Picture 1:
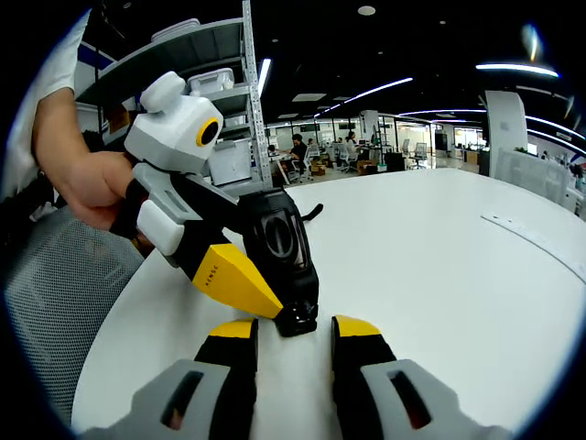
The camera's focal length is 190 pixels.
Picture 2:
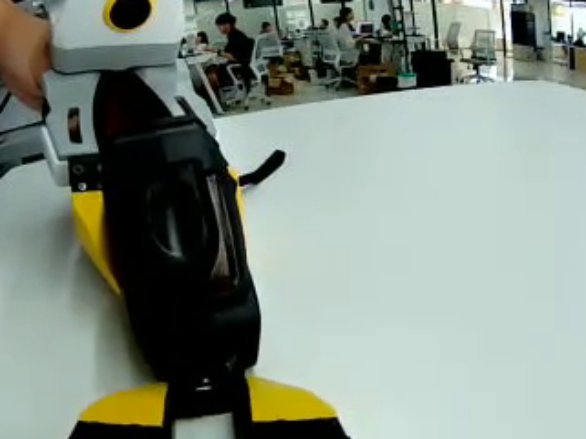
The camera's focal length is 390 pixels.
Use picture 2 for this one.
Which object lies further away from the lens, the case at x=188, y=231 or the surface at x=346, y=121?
The surface at x=346, y=121.
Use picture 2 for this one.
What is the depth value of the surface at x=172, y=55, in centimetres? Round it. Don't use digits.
Twenty centimetres.
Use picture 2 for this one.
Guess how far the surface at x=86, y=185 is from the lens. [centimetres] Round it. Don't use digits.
Sixteen centimetres.
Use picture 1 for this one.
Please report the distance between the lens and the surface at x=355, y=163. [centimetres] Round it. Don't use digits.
Four hundred forty-two centimetres.
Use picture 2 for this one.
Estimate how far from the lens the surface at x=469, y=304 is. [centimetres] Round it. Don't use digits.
Sixteen centimetres.
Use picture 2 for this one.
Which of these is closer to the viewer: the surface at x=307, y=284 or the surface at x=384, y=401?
The surface at x=384, y=401.
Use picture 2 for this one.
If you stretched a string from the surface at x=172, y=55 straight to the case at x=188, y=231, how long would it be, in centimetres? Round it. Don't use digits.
Thirteen centimetres.
